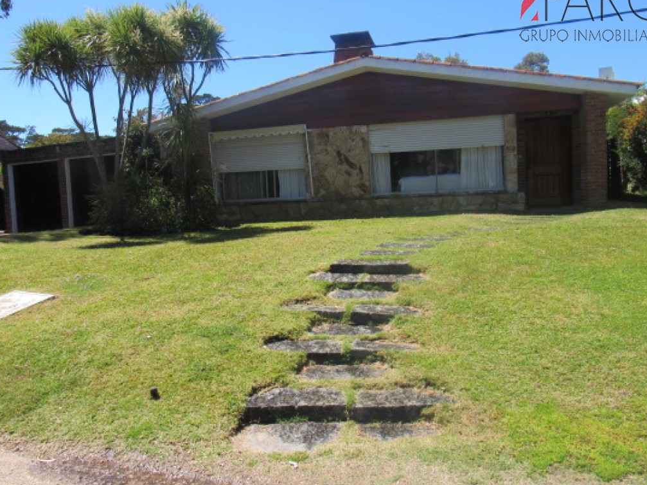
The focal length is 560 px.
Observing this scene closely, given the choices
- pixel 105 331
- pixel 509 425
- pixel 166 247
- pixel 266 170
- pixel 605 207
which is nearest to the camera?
pixel 509 425

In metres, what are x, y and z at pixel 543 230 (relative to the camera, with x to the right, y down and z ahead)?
(3.28, -0.19, 8.51)

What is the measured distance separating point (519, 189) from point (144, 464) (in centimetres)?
1186

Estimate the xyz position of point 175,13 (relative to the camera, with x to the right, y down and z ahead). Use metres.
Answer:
(-3.20, -4.95, 11.98)

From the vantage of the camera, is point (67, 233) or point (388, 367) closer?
point (388, 367)

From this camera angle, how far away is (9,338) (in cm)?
538

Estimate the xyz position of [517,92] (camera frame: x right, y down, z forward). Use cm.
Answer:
(447, -347, 1306)

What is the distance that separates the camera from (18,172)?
1691 cm

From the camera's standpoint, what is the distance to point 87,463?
3591 millimetres

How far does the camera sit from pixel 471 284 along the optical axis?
588 centimetres

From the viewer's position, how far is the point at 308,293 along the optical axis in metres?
5.94

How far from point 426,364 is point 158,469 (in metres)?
2.05

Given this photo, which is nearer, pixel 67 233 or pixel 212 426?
pixel 212 426

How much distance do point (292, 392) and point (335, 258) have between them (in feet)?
10.9

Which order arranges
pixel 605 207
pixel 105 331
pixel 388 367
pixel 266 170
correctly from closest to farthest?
pixel 388 367 < pixel 105 331 < pixel 605 207 < pixel 266 170

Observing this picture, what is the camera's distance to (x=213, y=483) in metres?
3.31

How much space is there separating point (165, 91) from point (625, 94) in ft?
32.8

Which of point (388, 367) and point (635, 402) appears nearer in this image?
point (635, 402)

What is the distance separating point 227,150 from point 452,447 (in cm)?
1275

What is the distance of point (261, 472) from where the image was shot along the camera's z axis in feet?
11.1

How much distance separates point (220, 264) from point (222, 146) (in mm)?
8255

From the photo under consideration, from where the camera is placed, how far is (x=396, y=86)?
13706 mm

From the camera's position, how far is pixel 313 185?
1455cm
